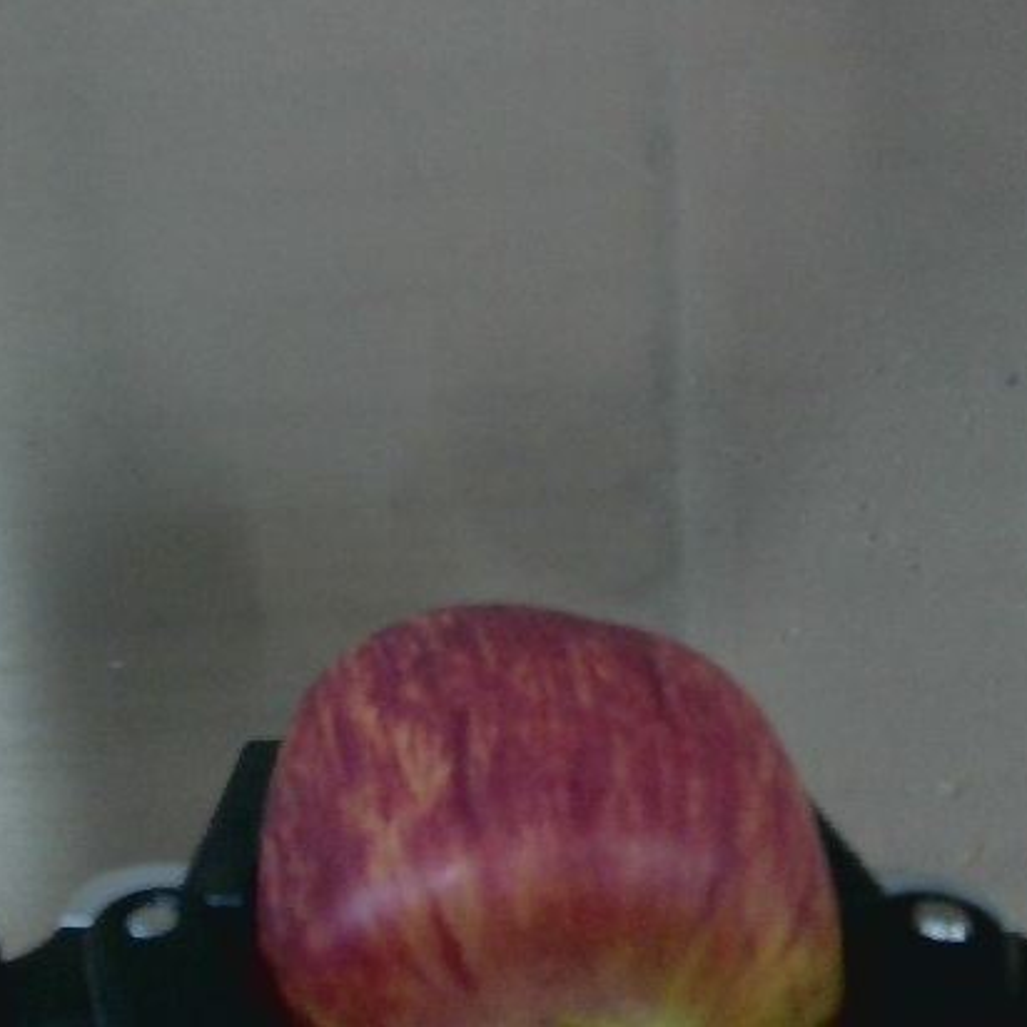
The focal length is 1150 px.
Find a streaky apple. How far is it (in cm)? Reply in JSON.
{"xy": [539, 816], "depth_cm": 10.3}
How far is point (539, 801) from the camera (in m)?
0.104
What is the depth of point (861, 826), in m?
0.195
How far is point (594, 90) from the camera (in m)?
0.180
